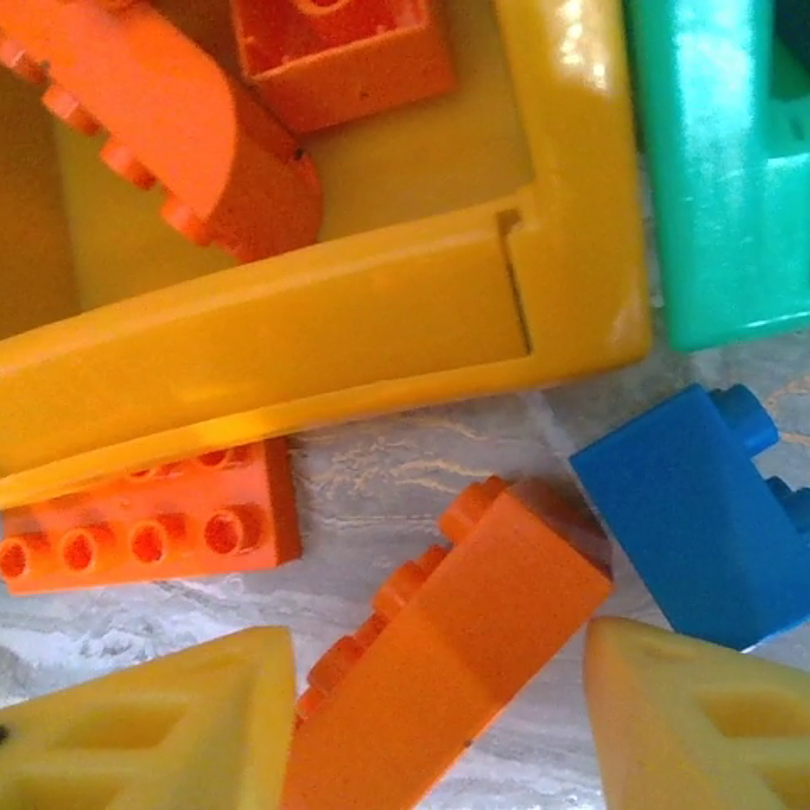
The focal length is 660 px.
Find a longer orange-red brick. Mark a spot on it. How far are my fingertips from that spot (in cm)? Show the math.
Where the fingertips would meet: at (441, 655), depth ≈ 9.3 cm
Longer orange-red brick: at (449, 648), depth ≈ 9.0 cm
Ahead = object depth - fingertip depth = 9.0 - 9.3 = -0.3 cm
Right of the fingertips ≈ 0.1 cm
Down from the fingertips ≈ -0.2 cm
Straight-line distance = sqrt(ahead^2 + right^2 + down^2) = sqrt((-0.3)^2 + 0.1^2 + (-0.2)^2) = 0.4 cm
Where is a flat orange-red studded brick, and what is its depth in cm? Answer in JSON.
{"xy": [145, 527], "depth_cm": 12.4}
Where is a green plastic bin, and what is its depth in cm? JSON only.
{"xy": [719, 186], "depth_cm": 6.6}
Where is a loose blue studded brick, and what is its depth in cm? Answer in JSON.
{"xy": [711, 515], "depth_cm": 8.5}
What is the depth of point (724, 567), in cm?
8.4
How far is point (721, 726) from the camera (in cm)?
7.1
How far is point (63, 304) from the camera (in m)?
0.135
